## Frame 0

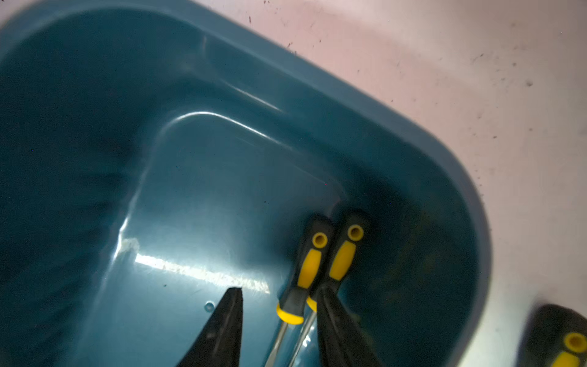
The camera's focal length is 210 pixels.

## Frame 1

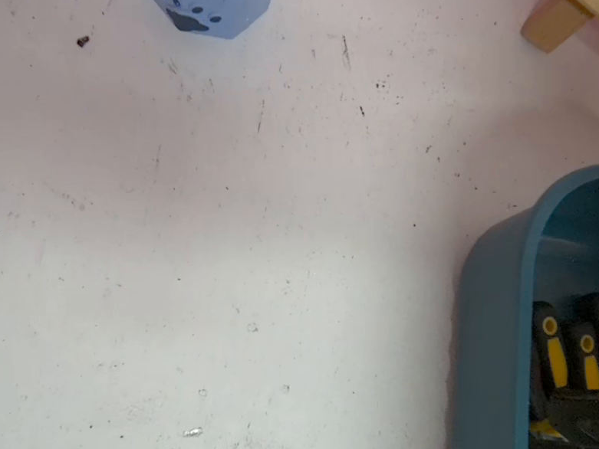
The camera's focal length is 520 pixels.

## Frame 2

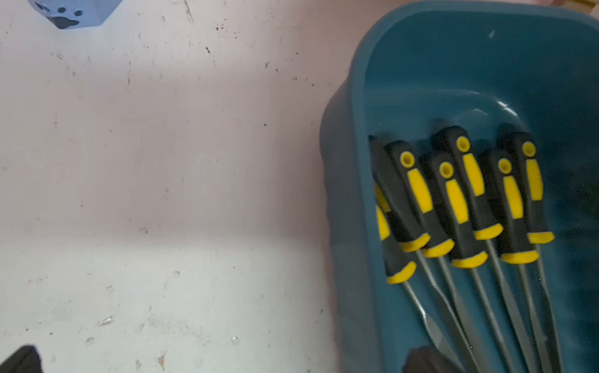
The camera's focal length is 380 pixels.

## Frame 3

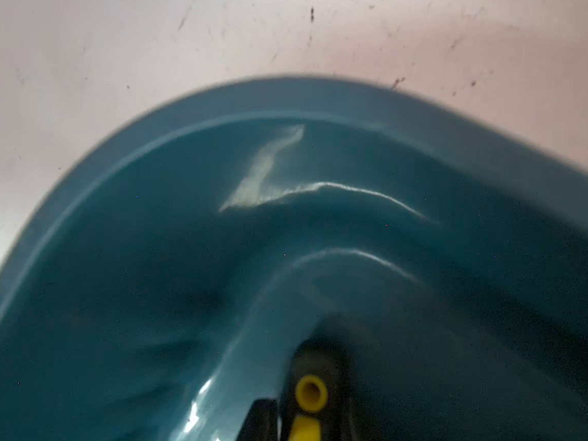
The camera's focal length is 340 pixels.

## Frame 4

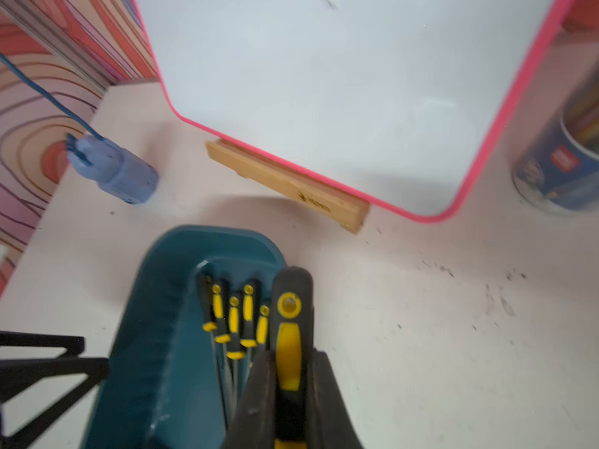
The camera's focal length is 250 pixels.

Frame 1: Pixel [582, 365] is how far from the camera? around 247 mm
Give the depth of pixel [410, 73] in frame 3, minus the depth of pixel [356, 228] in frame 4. -116 mm
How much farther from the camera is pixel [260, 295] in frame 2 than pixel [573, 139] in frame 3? 123 mm
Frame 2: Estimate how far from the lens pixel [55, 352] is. around 177 mm
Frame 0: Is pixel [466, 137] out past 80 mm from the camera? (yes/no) yes
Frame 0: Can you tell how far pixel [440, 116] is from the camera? around 127 mm
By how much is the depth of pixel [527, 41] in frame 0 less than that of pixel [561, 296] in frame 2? 129 mm
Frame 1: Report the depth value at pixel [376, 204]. around 248 mm
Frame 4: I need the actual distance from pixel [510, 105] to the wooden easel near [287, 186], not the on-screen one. around 167 mm
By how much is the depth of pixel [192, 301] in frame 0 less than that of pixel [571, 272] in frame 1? 134 mm
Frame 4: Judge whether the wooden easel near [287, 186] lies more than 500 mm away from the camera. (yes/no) no
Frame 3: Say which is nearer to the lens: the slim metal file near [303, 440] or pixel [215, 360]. the slim metal file near [303, 440]
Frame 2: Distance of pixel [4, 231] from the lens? around 178 mm
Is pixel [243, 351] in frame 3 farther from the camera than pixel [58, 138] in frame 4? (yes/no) no
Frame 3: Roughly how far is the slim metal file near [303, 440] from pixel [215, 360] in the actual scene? around 41 mm
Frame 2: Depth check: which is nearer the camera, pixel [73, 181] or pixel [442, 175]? pixel [73, 181]
